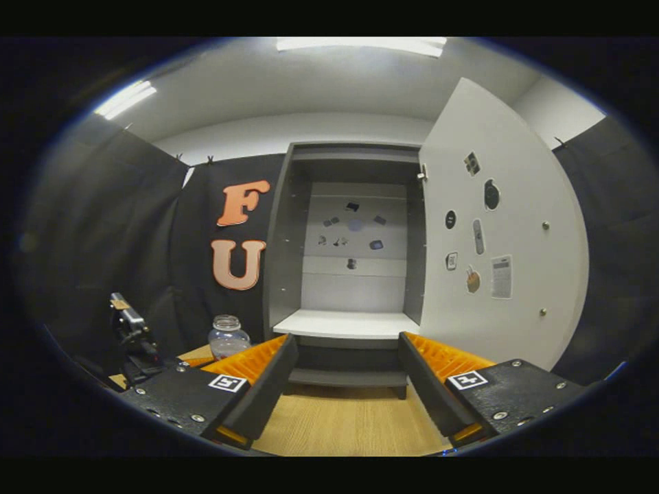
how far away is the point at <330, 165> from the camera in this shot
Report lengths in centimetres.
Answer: 65.9 cm
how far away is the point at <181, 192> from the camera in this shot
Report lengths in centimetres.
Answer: 81.8 cm
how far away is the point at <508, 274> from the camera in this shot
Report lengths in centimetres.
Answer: 17.0 cm
